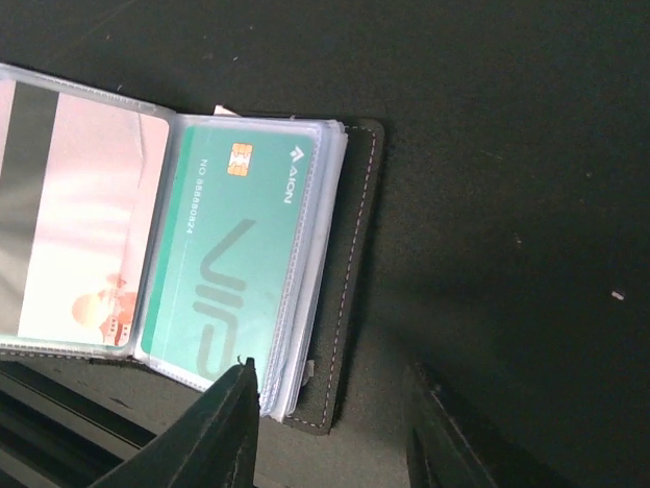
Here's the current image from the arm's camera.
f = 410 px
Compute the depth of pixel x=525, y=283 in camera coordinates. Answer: about 12.1 cm
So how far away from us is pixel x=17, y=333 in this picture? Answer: about 12.7 cm
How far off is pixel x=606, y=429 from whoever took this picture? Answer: about 11.3 cm
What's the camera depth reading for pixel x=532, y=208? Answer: about 12.2 cm
